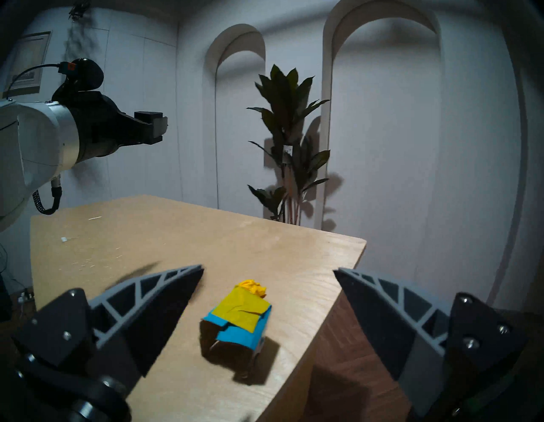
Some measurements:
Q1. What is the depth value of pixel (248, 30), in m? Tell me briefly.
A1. It's roughly 1.71 m from the lens.

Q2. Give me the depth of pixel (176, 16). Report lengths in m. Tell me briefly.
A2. It's roughly 1.95 m from the lens.

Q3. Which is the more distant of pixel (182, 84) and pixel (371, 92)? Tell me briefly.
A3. The farther one is pixel (182, 84).

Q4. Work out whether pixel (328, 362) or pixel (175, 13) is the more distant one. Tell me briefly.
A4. That's pixel (175, 13).

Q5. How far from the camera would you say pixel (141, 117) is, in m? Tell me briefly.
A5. It's roughly 0.24 m from the lens.

